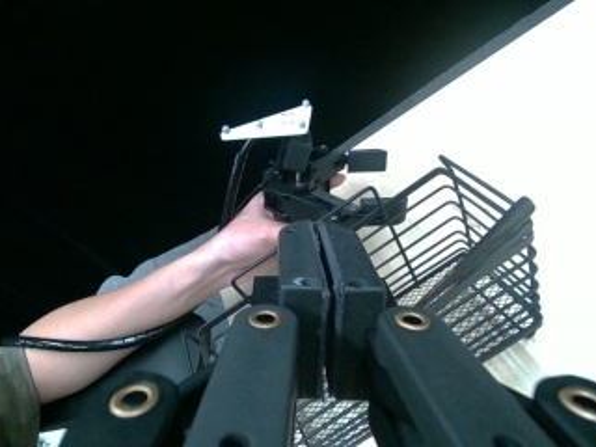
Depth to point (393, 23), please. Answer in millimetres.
1063 mm.
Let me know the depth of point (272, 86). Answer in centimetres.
106.0 cm.
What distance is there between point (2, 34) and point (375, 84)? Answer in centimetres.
90.7 cm.
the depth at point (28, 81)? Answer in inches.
33.9 in.
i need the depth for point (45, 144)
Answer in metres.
0.964 m.
